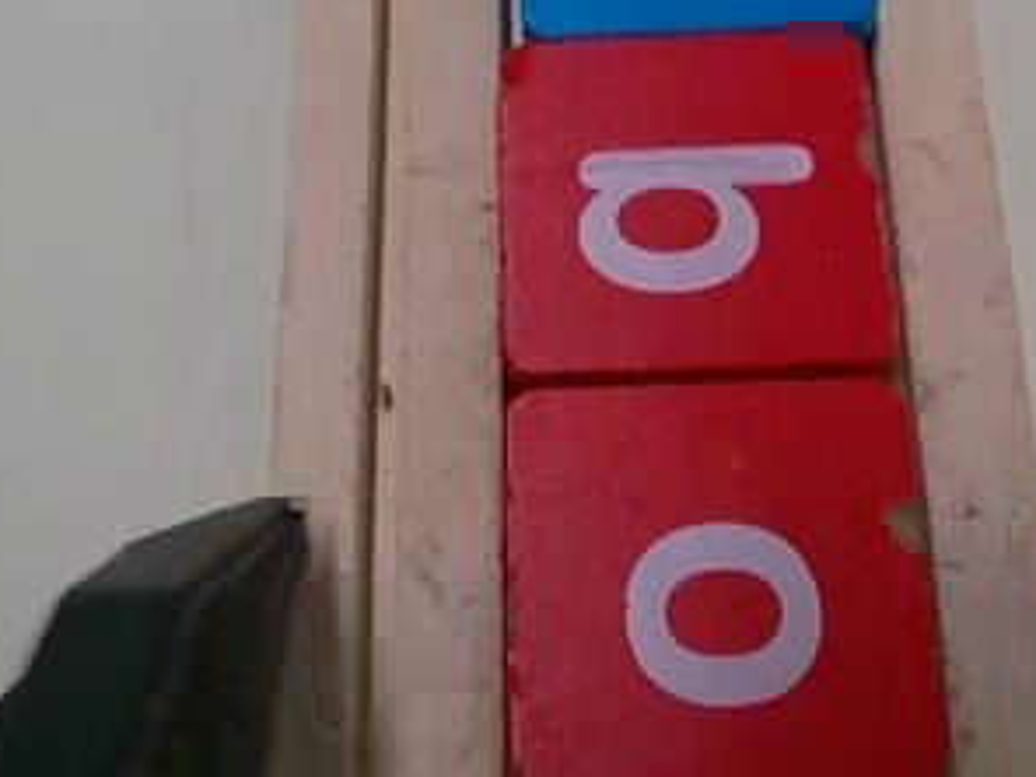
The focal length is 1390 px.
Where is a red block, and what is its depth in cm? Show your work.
Pixel: (722, 607)
Endpoints: (507, 595), (927, 589)
Apparent size = sqrt((927 - 507)^2 + (595 - 589)^2) = 420 px
Actual size ≈ 2.8 cm
Depth = focal length * actual size / apparent size = 1390 * 2.8 / 420 = 9.3 cm
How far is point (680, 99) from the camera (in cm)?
10.7
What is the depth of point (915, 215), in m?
0.11
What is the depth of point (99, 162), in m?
0.13
